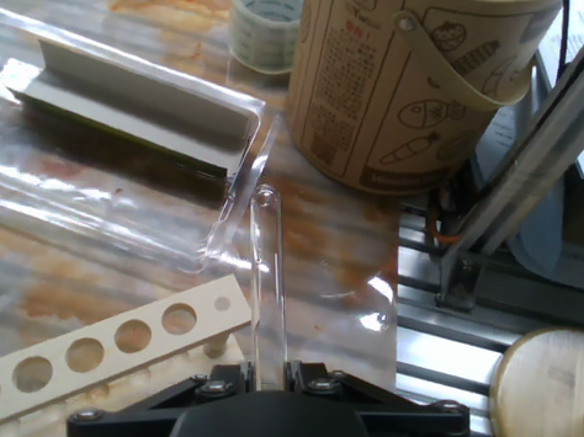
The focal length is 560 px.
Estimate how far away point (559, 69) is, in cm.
38.1
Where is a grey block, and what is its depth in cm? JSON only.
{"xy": [134, 110], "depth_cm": 54.0}
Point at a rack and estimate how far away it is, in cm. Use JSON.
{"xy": [67, 362], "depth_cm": 32.5}
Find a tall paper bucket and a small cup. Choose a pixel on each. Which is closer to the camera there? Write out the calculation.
Tall paper bucket: pixel (412, 85), depth ≈ 41.9 cm
Small cup: pixel (265, 30), depth ≈ 56.9 cm
Compare the depths: 41.9 < 56.9
Closer to the camera: tall paper bucket
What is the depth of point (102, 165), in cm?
50.7
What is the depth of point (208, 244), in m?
0.48
